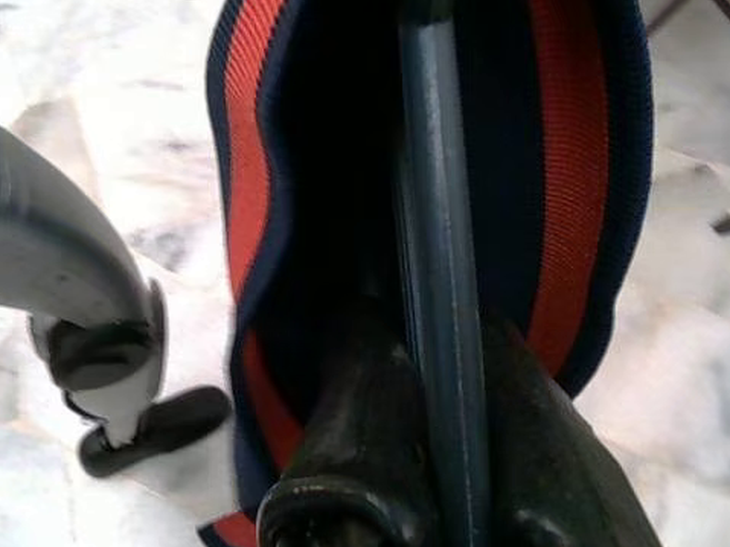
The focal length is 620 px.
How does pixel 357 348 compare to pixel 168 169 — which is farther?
pixel 168 169

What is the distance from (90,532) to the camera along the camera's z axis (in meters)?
0.721

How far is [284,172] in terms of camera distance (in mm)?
79

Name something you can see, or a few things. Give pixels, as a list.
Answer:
- hanger (435, 249)

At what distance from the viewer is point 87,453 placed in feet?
2.395

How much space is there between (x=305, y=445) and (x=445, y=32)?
4.8cm

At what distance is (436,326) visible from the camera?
6.6 cm

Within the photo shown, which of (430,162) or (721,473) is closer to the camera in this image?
(430,162)

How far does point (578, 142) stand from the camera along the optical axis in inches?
3.62

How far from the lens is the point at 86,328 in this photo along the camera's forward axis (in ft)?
1.363

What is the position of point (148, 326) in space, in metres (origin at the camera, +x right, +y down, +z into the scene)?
(-0.161, 0.040, 0.453)

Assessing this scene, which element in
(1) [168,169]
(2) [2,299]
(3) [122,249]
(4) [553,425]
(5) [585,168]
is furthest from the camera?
(1) [168,169]

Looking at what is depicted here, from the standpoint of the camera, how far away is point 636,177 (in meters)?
0.093

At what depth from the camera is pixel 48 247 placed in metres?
0.330

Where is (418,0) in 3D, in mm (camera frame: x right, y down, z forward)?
(6, -30, 69)

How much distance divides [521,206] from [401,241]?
0.034m

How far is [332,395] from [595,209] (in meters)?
0.053

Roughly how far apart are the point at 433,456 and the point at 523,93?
5.5 centimetres
